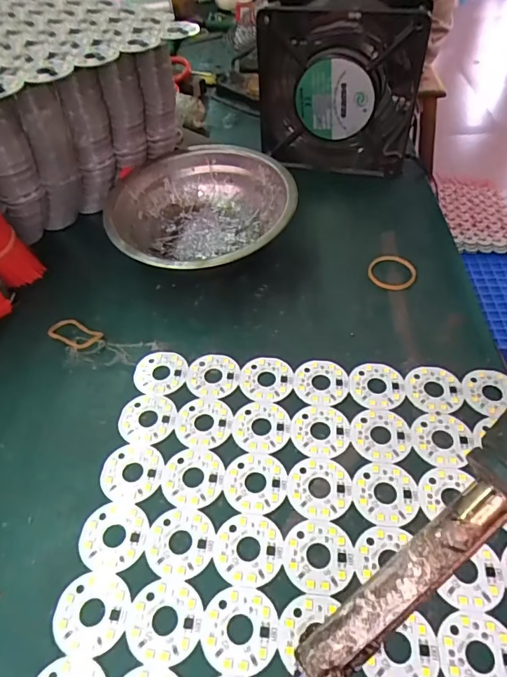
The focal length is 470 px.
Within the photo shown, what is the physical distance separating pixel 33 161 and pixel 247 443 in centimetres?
24.7

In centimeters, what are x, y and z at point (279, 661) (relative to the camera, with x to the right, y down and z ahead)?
(1.0, 12.4, 18.1)

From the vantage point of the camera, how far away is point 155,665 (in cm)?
18.2

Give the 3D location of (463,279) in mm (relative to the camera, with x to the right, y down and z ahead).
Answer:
(141, -39, 315)

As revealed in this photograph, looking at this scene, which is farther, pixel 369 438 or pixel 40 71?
pixel 40 71

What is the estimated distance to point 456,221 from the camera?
1067 mm

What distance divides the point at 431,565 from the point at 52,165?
1.103 feet

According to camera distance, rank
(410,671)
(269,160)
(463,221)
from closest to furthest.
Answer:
1. (410,671)
2. (269,160)
3. (463,221)

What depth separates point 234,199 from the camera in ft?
1.195

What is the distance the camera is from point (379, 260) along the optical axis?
32.9 cm

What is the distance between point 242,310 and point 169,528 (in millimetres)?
141

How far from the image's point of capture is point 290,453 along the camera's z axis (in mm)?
238

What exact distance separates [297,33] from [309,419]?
278mm

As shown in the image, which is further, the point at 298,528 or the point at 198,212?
the point at 198,212

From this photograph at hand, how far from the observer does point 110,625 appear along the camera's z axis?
191 millimetres

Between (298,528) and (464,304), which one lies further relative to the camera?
(464,304)

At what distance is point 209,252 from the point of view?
0.339m

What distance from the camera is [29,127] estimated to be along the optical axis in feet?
1.012

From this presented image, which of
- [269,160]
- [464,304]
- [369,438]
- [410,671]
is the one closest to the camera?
[410,671]

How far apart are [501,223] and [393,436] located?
1007 mm

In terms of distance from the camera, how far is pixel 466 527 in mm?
146

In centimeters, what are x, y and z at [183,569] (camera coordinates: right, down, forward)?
(-3.0, 10.0, 20.4)

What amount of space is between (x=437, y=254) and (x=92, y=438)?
0.846 ft
